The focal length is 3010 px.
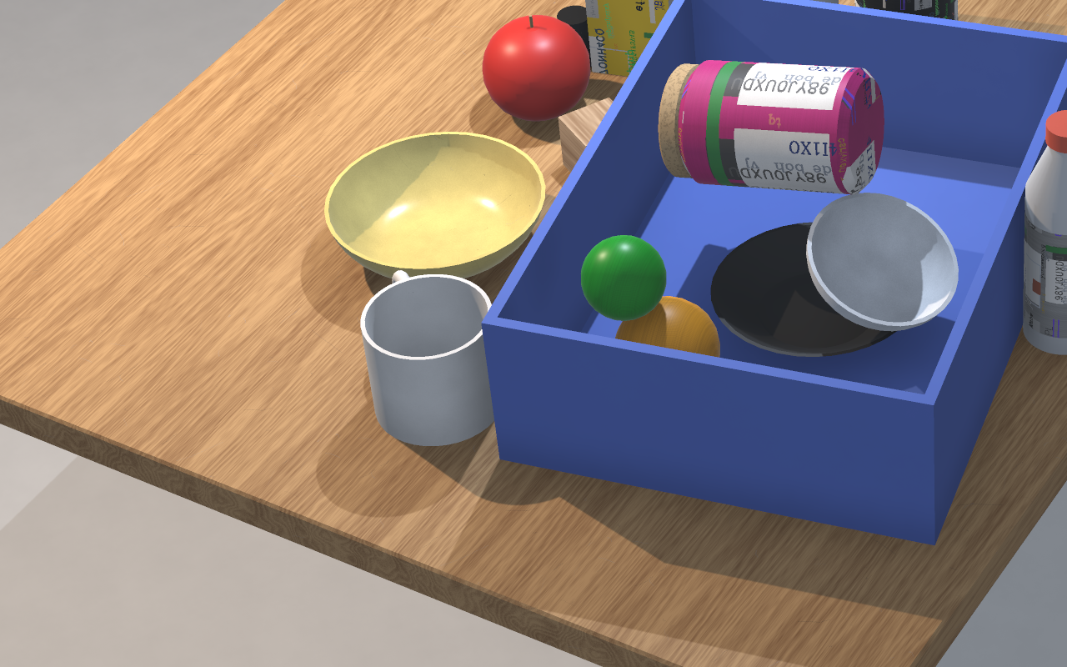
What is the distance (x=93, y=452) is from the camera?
6.850ft

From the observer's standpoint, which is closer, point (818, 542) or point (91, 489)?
point (818, 542)

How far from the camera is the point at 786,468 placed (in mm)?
1922

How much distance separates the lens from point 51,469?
307.3 centimetres

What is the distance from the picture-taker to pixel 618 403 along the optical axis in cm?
194.0

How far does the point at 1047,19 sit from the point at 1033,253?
0.396 m

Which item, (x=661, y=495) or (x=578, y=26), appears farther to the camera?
(x=578, y=26)

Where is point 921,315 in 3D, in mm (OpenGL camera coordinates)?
(263, 12, -2039)

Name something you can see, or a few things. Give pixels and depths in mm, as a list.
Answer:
- jar (772, 126): 2029 mm
- bowl (436, 204): 2228 mm

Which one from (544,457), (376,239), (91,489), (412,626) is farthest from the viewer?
(91,489)

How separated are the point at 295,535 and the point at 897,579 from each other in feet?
1.327

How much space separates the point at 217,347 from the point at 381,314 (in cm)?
15.0

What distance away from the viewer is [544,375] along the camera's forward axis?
76.73 inches

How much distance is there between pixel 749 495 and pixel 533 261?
21.1 centimetres

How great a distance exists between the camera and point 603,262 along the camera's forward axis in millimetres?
1968

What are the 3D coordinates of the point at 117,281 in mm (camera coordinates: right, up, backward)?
(-304, 38, -2201)

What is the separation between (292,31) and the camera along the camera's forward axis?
2.428 metres

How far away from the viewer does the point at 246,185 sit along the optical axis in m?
2.276
